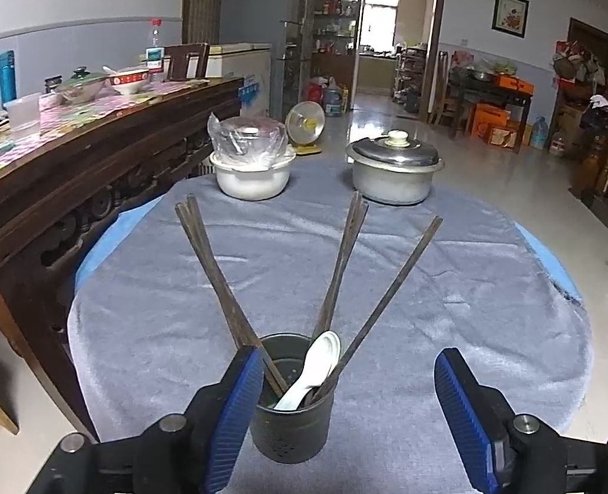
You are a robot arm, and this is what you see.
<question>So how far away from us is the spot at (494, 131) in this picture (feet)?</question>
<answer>Approx. 12.4ft</answer>
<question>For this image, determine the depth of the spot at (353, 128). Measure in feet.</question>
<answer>Approx. 12.6ft</answer>
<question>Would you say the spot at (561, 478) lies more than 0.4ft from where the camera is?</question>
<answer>No</answer>
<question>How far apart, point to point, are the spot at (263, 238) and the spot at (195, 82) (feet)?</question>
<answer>Approx. 2.2ft</answer>
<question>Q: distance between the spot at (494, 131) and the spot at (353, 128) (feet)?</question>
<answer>Approx. 5.7ft</answer>
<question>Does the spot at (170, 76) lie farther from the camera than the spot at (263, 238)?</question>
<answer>Yes</answer>
